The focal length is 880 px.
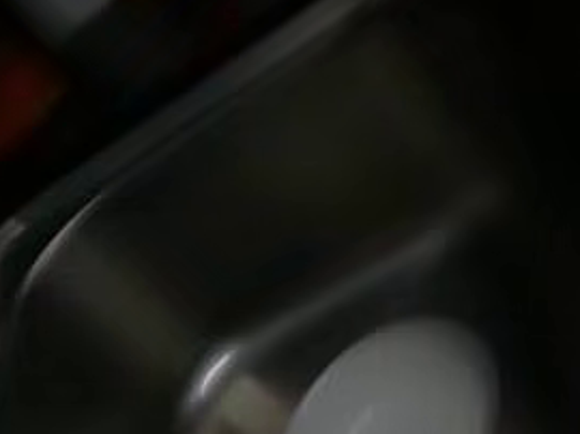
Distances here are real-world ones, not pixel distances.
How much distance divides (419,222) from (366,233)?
1.57 inches

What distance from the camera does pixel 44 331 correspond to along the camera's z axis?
60.3 centimetres

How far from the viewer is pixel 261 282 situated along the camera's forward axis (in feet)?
2.173

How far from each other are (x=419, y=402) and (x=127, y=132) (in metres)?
0.270

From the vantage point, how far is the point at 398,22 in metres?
0.558

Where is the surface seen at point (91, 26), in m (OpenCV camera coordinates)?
(-0.170, -0.162, 0.810)

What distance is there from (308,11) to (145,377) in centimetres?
28.2

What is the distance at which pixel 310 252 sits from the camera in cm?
65.1

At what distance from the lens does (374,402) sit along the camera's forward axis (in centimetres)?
54.9

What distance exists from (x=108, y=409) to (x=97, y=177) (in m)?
0.160

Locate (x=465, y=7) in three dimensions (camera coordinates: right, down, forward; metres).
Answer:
(0.099, -0.117, 0.506)

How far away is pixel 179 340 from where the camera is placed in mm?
666

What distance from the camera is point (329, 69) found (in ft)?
1.895

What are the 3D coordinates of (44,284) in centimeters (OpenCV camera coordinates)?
(-16.6, 4.7, 61.4)

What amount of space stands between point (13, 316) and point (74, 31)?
324 mm

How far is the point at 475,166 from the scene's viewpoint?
58.4cm

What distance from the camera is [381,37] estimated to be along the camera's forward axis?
565 millimetres

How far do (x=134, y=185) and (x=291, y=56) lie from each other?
5.55 inches
